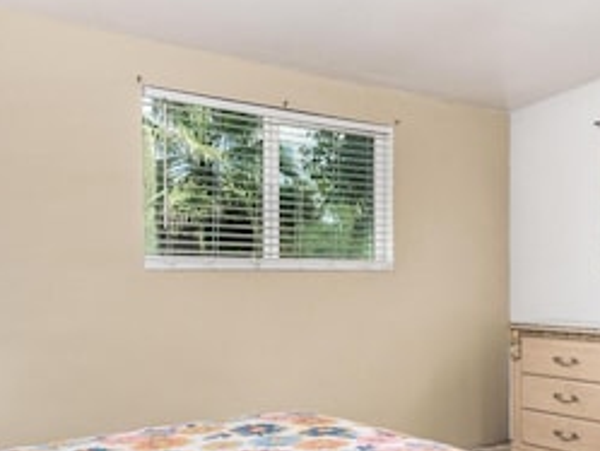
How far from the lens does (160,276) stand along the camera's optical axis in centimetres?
349

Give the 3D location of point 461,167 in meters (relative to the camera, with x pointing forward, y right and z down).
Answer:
(4.41, 1.01, -0.35)

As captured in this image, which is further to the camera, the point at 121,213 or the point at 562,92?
the point at 562,92

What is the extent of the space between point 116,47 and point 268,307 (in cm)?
137

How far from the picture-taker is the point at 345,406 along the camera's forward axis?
3.90 meters

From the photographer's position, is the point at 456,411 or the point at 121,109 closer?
the point at 121,109

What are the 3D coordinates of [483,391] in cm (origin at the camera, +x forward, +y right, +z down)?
(441, 116, 105)

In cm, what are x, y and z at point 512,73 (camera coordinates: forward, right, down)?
(400, 120, -85)

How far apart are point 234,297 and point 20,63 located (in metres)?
1.34

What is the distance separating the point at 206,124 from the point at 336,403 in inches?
62.0

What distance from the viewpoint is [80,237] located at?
10.9 feet

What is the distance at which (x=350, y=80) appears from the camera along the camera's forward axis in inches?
158

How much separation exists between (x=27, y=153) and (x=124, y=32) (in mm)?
673

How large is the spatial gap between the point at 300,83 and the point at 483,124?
1312 mm

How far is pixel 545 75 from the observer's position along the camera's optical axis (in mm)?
4050

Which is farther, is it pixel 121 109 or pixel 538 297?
pixel 538 297

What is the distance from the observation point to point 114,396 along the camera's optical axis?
11.0 ft

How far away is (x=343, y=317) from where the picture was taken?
3934 millimetres

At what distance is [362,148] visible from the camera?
13.5 feet

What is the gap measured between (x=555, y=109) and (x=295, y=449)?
306 cm

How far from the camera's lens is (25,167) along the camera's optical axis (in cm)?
323
